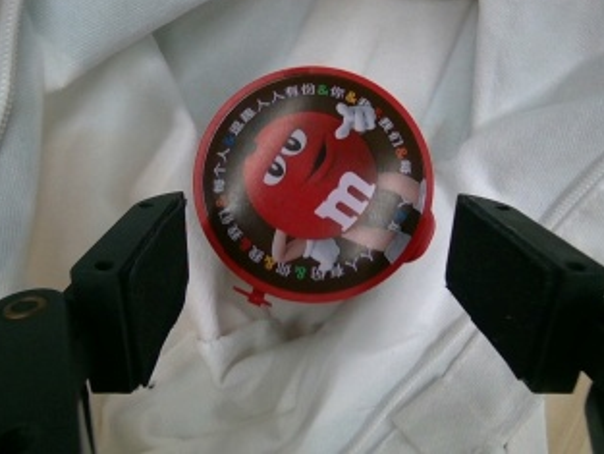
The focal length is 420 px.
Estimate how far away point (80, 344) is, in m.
0.06
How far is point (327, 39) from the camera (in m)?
0.19
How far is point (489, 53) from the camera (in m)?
0.16
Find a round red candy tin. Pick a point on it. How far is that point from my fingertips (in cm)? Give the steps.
Where the fingertips would meet: pixel (328, 229), depth ~ 11.2 cm
Round red candy tin: pixel (315, 176), depth ~ 10.8 cm
Forward = object depth - fingertip depth = 10.8 - 11.2 = -0.4 cm
Right of the fingertips ~ -0.4 cm
Down from the fingertips ~ -1.4 cm
Total distance = sqrt(forward**2 + right**2 + down**2) = sqrt((-0.4)**2 + (-0.4)**2 + (-1.4)**2) = 1.5 cm
